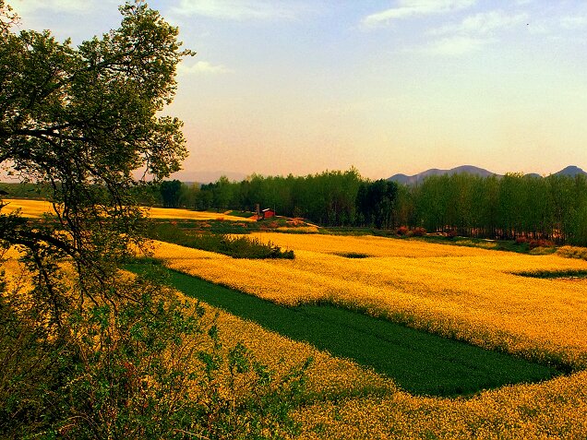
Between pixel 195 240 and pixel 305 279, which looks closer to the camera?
pixel 305 279

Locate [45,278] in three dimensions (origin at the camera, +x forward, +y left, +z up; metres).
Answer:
(12.11, 5.60, -1.33)

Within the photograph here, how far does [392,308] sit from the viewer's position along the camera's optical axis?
26032 millimetres

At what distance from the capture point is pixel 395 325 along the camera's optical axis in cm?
2391

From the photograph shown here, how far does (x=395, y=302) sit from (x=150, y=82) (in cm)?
1889

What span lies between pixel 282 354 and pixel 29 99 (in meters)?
11.2

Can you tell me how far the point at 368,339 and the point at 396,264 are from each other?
2707 cm

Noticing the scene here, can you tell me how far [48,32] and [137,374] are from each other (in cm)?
948

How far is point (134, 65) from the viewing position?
1324 cm

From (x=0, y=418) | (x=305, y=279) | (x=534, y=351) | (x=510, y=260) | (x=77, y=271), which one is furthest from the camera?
(x=510, y=260)

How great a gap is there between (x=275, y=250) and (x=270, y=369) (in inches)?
1345

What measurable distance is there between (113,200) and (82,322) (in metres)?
6.84

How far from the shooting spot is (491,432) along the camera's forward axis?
12103 mm

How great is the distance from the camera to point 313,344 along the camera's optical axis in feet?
65.8

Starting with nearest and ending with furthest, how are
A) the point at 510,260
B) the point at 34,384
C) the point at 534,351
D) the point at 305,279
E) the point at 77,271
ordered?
the point at 34,384, the point at 77,271, the point at 534,351, the point at 305,279, the point at 510,260

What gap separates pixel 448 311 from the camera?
25.6m

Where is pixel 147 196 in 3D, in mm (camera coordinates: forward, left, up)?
(13200, 3662, 607)

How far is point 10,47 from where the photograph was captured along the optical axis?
12308 millimetres

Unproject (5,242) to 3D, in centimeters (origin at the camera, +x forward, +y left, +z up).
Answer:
(1217, 649, -51)

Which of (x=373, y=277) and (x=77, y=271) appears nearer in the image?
(x=77, y=271)

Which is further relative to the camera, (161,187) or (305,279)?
(305,279)

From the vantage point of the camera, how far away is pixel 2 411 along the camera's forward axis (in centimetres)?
1055

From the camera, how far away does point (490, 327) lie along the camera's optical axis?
73.6 feet
